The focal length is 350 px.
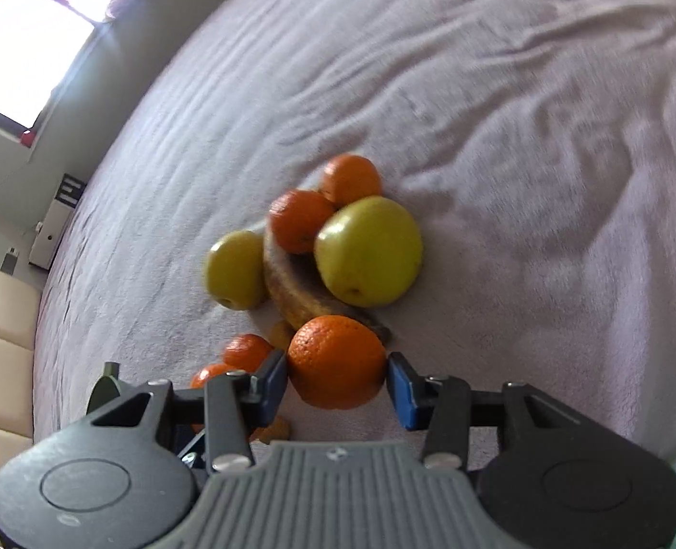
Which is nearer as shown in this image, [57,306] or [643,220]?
[643,220]

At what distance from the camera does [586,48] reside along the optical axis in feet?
0.62

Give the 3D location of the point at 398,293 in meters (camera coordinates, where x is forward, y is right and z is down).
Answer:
(0.209, 0.036, 0.011)

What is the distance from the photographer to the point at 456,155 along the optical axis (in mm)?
238

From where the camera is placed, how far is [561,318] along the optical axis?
0.543 feet

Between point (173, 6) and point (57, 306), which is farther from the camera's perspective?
point (173, 6)

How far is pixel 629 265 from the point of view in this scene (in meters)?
0.15

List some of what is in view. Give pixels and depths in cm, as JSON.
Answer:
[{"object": "banana", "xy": [296, 288], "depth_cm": 24.8}]

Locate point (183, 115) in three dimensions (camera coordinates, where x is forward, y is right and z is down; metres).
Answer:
(0.677, -0.334, -0.345)

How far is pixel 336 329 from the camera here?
0.448 feet

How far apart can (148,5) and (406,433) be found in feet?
7.83

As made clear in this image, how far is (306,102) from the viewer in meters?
0.37

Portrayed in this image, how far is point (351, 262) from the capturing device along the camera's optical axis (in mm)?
200

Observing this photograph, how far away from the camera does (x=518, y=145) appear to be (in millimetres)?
208

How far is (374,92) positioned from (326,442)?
0.30m

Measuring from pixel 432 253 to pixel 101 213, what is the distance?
1.05 meters

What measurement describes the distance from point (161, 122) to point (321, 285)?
2.671 ft

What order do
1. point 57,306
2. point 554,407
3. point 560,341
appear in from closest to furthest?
1. point 554,407
2. point 560,341
3. point 57,306
